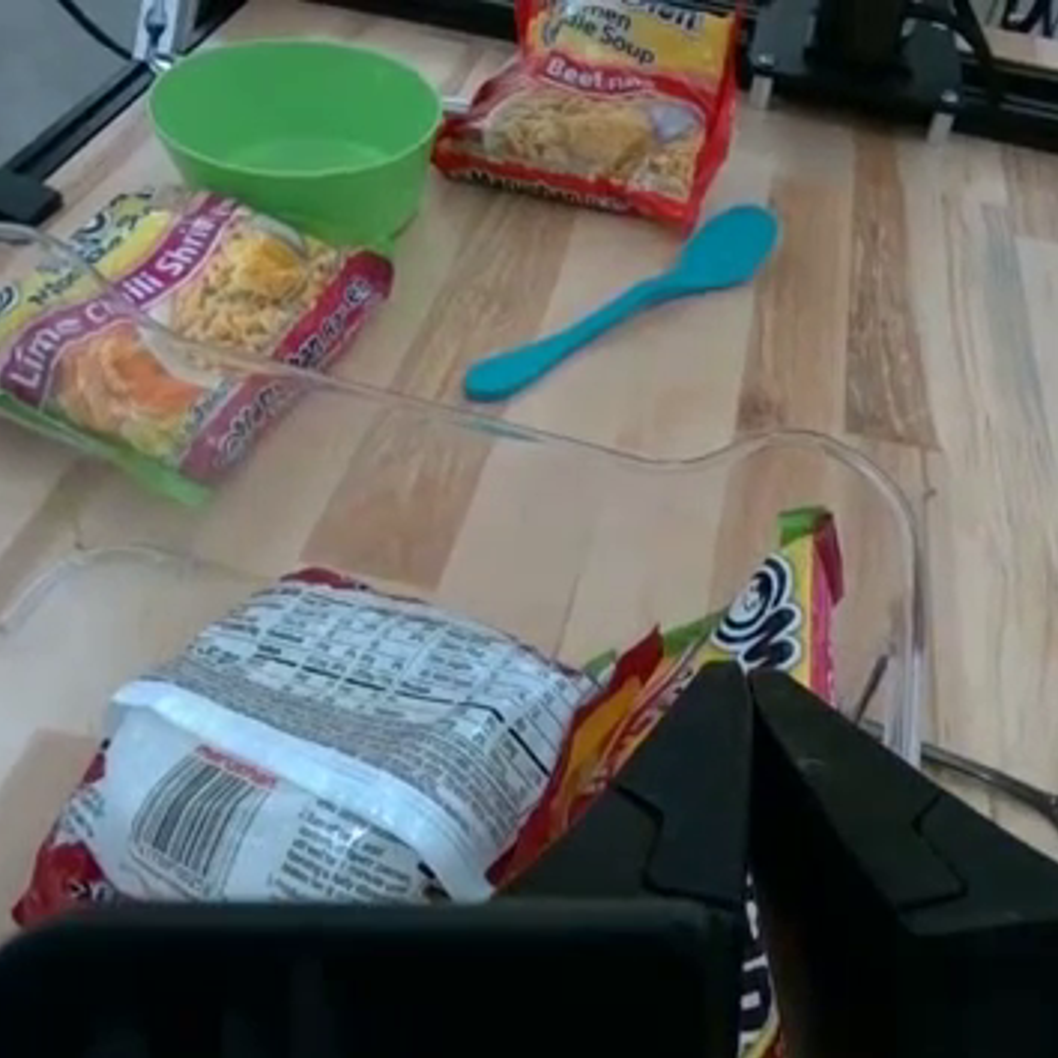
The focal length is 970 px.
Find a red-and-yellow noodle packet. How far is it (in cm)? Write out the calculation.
Position in the image: (593, 124)
Opposite edges: (495, 76), (732, 126)
Span in the image = √((732 - 495)² + (126 - 76)²) = 242 px
Physical span ≈ 11.8 cm
Distance from the camera = focal length · physical span / span in the image = 970 · 11.8 / 242 = 47.3 cm
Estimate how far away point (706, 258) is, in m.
0.446
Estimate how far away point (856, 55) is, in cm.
56.5
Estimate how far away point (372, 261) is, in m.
0.383
